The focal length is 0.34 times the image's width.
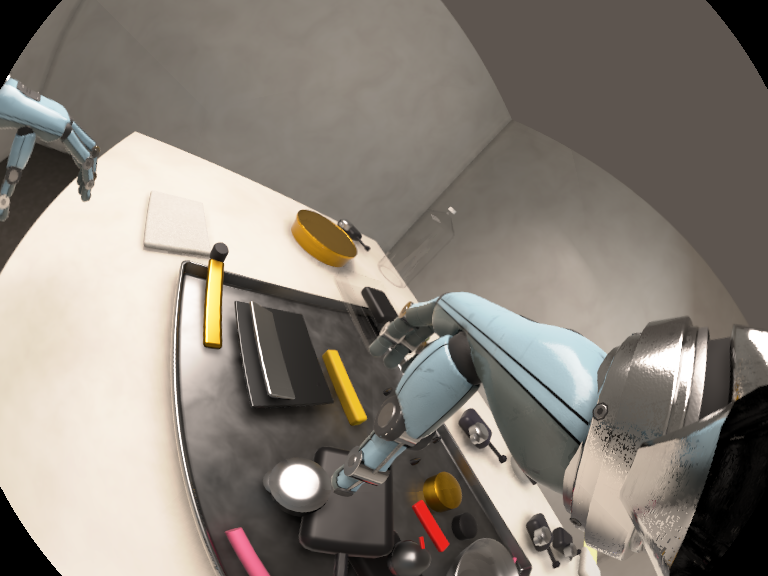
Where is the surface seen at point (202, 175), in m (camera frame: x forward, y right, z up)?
(0.666, -0.606, 0.376)

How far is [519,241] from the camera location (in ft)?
7.11

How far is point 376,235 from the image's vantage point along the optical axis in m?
2.91

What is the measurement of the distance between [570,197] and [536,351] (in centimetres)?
262.6

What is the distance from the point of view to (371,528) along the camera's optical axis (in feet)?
0.71

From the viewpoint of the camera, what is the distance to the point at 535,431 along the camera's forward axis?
0.161ft

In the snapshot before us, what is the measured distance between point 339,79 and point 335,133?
1.536 ft

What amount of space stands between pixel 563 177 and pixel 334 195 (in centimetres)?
223.8

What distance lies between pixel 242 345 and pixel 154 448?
210 mm

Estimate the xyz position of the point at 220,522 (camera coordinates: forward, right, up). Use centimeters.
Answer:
(16.6, -18.5, -26.6)

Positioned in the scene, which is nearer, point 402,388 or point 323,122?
point 402,388

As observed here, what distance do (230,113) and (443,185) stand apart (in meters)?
2.29

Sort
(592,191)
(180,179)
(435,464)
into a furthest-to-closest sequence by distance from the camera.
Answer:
(592,191), (180,179), (435,464)

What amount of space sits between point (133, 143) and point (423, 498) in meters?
1.25

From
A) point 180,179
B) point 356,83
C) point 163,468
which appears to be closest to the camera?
point 163,468

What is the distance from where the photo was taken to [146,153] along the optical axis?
49.7 cm

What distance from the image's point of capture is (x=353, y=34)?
4.138 feet

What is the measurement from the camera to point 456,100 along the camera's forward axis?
79.20 inches

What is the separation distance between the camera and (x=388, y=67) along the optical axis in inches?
61.82

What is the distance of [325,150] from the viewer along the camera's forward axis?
1935 mm

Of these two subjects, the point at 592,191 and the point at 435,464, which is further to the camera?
the point at 592,191

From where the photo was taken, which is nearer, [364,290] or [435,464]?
[435,464]

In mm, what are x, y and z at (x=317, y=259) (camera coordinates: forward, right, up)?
(823, -216, 92)
